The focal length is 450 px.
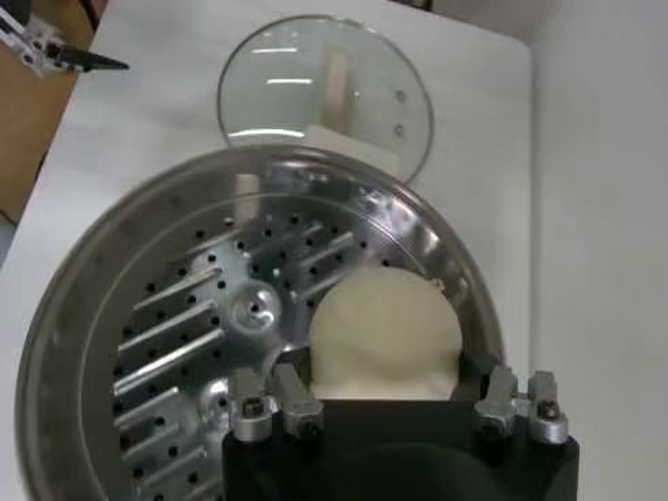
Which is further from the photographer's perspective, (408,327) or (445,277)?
(445,277)

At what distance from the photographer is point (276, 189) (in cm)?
37.8

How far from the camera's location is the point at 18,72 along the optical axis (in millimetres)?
1350

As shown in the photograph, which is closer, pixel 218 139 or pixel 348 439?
pixel 348 439

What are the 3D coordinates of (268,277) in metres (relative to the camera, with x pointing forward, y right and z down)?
(0.370, -0.053, 0.022)

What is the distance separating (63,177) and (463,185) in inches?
19.08

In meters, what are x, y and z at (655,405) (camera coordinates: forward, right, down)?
(0.360, 0.275, 0.132)

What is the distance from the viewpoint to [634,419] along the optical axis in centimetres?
37.7

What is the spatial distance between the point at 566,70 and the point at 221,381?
0.60 meters

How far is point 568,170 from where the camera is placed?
0.55m

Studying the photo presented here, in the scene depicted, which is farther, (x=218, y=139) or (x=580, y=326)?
(x=218, y=139)

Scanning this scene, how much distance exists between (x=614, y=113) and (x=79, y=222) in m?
0.61

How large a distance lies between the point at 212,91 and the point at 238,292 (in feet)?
1.07

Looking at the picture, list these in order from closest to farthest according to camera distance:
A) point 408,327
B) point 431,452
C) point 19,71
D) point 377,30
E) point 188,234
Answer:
1. point 431,452
2. point 408,327
3. point 188,234
4. point 377,30
5. point 19,71

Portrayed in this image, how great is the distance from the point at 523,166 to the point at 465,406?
0.54m

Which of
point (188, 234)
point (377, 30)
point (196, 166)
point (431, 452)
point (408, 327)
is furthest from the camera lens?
point (377, 30)

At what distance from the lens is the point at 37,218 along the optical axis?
0.50 meters

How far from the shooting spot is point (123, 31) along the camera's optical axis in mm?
586

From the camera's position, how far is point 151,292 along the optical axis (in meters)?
0.35

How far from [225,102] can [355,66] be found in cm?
18.8

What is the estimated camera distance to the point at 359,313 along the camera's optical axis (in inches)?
8.71

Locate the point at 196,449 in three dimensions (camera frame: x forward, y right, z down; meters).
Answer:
(0.326, -0.098, 0.144)

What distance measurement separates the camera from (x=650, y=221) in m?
0.41
